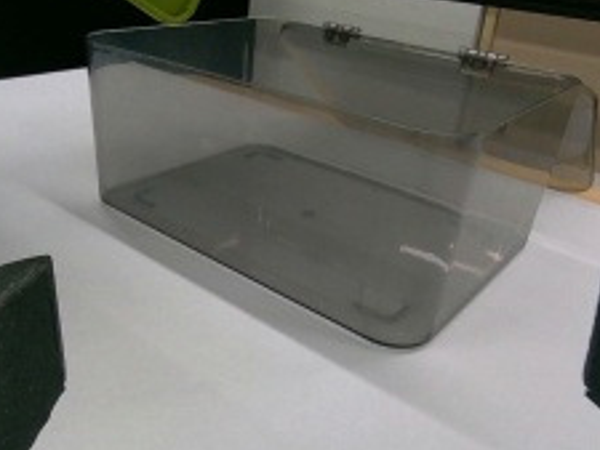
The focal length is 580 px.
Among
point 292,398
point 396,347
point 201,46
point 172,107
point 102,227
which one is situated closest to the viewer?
point 292,398

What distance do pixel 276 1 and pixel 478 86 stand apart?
5.100ft

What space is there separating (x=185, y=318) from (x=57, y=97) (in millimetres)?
378

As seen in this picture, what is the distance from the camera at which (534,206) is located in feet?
1.072

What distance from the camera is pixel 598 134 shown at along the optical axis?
140.0cm

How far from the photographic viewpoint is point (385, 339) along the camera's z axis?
0.827 feet

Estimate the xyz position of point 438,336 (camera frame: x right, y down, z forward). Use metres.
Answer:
(0.062, 0.051, 0.263)

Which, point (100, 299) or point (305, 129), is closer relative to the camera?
point (305, 129)

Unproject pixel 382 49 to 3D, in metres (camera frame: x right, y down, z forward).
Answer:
(0.054, -0.116, 0.391)

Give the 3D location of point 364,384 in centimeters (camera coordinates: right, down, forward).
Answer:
(2.5, 6.4, 23.0)

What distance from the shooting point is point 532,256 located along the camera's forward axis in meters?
0.341

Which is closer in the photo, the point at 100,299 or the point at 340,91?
the point at 100,299

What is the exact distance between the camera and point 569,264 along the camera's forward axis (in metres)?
0.336

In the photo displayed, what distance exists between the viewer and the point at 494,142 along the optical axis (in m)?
0.225

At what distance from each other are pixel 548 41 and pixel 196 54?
123.6 cm

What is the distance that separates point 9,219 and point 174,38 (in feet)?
0.493

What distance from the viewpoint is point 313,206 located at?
250 millimetres

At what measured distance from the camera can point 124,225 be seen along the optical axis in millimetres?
331

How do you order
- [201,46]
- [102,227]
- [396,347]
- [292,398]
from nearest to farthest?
1. [292,398]
2. [396,347]
3. [102,227]
4. [201,46]

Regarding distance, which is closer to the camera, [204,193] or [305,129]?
[305,129]

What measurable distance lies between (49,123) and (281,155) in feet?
1.008

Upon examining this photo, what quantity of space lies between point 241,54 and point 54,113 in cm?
19.4

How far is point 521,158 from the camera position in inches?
10.43
